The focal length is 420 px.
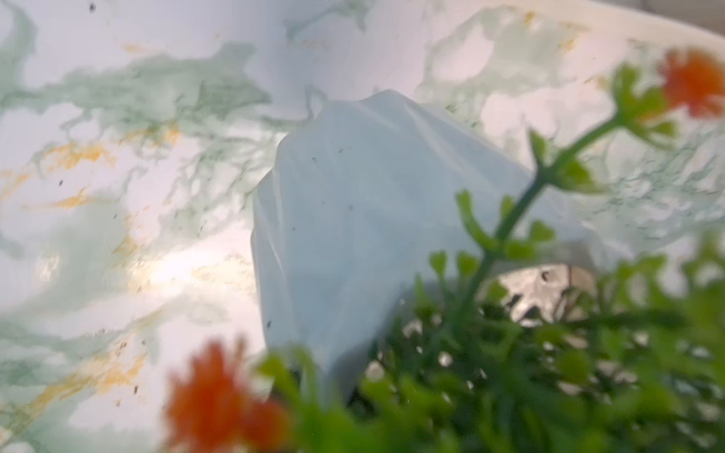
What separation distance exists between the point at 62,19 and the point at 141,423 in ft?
0.713

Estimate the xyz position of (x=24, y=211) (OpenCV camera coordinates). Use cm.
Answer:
(-16.5, -0.6, 18.9)

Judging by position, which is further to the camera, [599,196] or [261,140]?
[599,196]

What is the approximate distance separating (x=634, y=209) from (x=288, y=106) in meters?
0.276

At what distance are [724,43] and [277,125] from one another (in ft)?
0.697

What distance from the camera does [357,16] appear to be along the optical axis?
0.213 meters

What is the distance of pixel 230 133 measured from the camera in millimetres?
211

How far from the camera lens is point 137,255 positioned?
21.8 cm

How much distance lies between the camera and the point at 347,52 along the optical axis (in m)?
0.218

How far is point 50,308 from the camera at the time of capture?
0.212m

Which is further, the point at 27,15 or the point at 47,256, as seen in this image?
the point at 47,256

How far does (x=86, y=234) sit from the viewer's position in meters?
0.204

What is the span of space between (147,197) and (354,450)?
7.01 inches

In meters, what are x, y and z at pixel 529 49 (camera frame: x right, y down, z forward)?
(0.100, -0.103, 0.260)

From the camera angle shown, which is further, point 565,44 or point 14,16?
point 565,44

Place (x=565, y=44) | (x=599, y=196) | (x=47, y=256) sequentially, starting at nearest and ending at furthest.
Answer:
1. (x=47, y=256)
2. (x=565, y=44)
3. (x=599, y=196)

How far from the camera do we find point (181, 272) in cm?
23.1

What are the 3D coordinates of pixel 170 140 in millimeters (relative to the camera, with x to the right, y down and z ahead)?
(-98, -41, 201)

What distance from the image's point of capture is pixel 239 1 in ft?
0.615

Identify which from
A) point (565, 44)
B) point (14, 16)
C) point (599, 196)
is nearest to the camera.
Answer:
point (14, 16)

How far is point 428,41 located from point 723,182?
289 mm

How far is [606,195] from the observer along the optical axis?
1.084 feet

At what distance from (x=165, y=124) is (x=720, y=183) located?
0.416m
